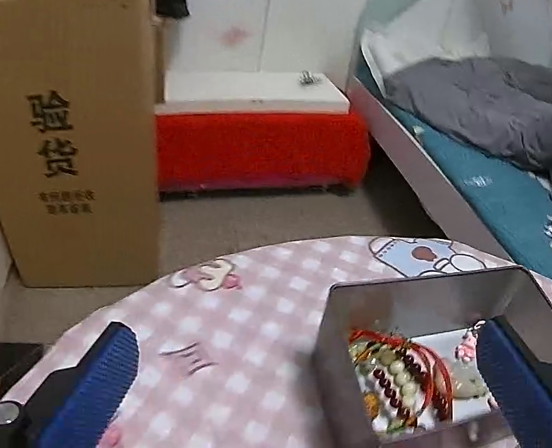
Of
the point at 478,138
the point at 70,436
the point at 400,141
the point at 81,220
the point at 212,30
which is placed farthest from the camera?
the point at 212,30

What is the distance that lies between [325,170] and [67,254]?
925mm

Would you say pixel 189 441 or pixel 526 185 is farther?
pixel 526 185

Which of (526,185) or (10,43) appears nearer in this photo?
(10,43)

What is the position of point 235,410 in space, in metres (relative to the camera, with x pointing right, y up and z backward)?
(-0.025, -0.109, -0.231)

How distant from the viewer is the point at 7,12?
657mm

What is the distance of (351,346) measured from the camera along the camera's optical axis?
0.255 m

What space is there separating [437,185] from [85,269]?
102.4 centimetres

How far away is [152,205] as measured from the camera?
1.073 m

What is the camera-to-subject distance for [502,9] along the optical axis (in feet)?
5.118

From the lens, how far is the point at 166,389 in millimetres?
237

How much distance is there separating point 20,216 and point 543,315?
1132mm

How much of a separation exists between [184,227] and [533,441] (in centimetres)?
139.3

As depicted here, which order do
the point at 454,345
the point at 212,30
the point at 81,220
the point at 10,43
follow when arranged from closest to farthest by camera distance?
the point at 454,345
the point at 10,43
the point at 81,220
the point at 212,30

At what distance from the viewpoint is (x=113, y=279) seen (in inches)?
46.12

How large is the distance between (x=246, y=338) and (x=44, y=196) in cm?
89.7

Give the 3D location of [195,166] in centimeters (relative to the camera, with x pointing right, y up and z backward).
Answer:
(-27.0, 19.3, -139.9)

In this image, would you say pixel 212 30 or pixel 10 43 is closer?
pixel 10 43

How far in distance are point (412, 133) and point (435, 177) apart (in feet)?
0.619

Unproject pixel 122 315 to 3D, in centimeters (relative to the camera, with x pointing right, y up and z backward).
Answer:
(-10.6, -6.3, -27.4)

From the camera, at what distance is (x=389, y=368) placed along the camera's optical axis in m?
0.248

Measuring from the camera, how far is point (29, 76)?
0.761m

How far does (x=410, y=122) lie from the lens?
1.277m
